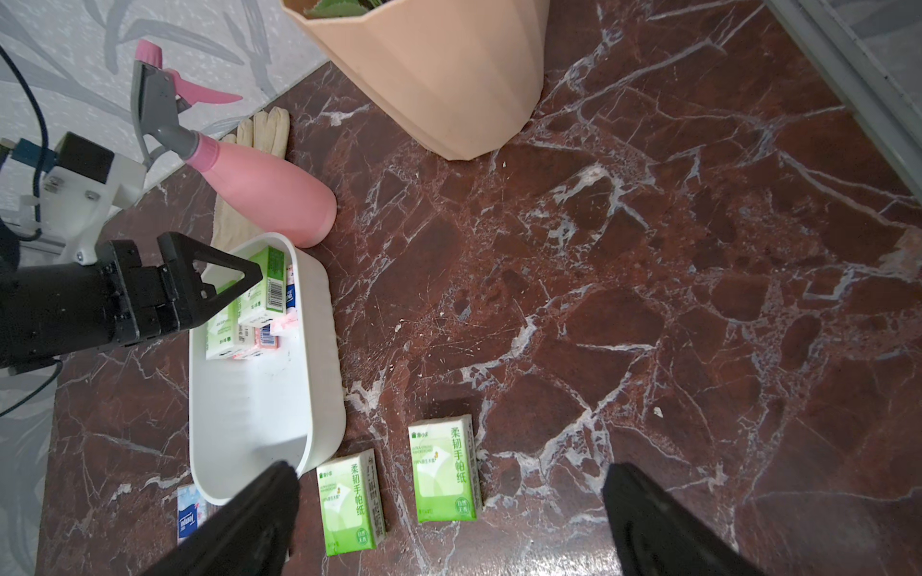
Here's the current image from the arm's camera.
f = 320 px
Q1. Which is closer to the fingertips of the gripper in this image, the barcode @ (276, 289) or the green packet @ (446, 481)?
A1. The green packet.

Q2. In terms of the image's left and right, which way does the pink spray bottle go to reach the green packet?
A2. Right.

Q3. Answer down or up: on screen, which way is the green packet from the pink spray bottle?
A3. Down.

